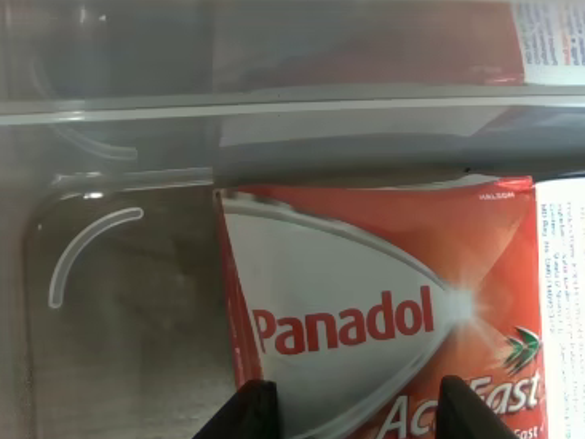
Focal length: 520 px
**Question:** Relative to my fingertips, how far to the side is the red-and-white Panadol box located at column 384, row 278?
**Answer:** Estimate: 0.9 cm to the right.

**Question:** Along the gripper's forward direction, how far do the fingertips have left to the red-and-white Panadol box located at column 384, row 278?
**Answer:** Around 1.4 cm to go.

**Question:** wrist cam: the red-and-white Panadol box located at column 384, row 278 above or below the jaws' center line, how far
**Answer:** Approximately 1.8 cm up.

